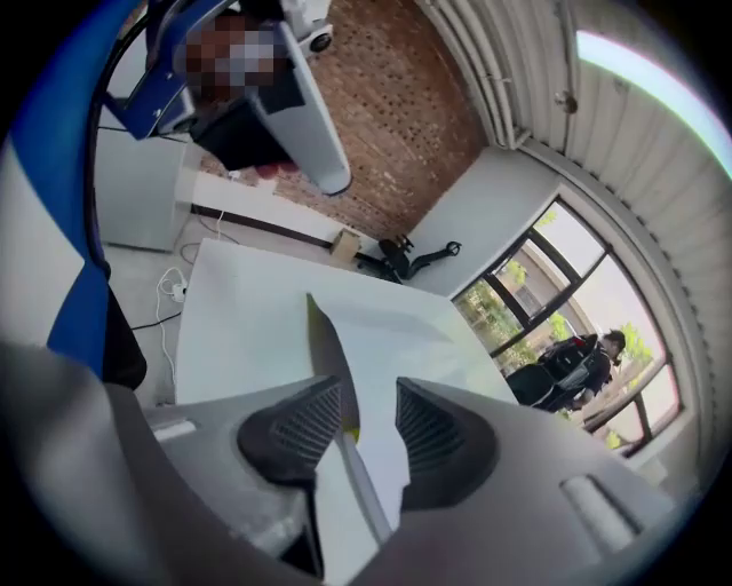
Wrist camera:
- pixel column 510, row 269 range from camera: 187 centimetres.
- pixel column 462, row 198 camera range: 207 centimetres.
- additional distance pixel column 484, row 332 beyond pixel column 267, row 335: 192 centimetres.
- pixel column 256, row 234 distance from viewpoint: 151 centimetres.
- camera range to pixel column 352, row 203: 180 centimetres.
